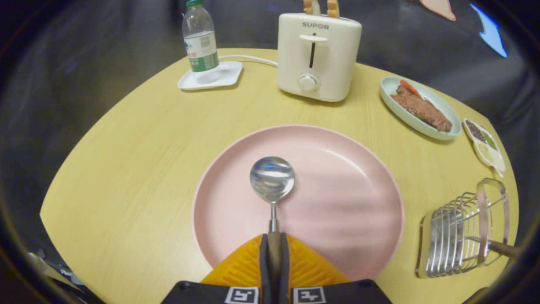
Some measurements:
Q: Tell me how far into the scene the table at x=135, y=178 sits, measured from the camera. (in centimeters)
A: I'd estimate 21.9 cm.
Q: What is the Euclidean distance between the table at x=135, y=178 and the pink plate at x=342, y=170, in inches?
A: It comes to 11.0 in.
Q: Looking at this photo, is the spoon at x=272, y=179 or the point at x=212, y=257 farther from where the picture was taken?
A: the spoon at x=272, y=179
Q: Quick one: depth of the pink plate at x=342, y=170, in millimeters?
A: Looks like 206 mm.
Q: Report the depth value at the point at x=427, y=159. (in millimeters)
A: 218 mm or so.
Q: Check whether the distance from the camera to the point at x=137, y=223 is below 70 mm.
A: No.
